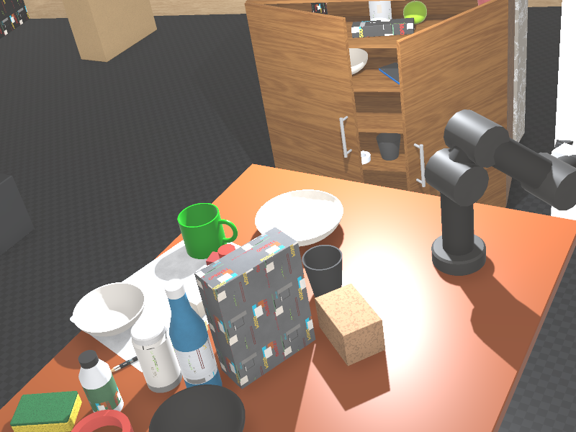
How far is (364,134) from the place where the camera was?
2986 mm

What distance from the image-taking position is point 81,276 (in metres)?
2.79

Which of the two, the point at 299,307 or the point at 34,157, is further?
the point at 34,157

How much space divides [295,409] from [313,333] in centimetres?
15.8

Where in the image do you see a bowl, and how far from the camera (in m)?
(109, 309), 1.524 m

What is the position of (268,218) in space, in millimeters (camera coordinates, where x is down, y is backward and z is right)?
(5, -1669, -43)

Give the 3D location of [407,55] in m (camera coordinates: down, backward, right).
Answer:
(-0.444, -2.129, 0.330)

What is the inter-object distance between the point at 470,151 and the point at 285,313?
42.3 centimetres

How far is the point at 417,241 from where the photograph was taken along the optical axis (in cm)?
156.0

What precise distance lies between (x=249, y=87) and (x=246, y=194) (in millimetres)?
2181

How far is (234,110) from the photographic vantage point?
3.71 meters

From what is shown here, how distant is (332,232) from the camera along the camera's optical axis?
5.194 ft

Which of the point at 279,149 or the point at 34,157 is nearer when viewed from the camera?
the point at 279,149

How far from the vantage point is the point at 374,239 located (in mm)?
1587

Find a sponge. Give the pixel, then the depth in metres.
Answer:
(47, 412), 1.288 metres

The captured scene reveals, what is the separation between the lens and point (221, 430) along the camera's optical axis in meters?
1.23

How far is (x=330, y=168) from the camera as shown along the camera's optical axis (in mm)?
2690

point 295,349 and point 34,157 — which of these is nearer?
point 295,349

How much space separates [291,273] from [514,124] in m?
1.99
